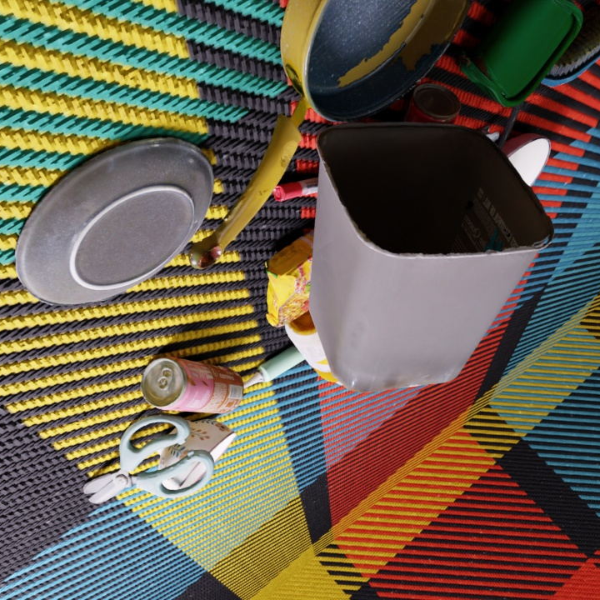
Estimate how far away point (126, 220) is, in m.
0.611
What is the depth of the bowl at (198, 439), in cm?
99.8
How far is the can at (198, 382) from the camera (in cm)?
88.7
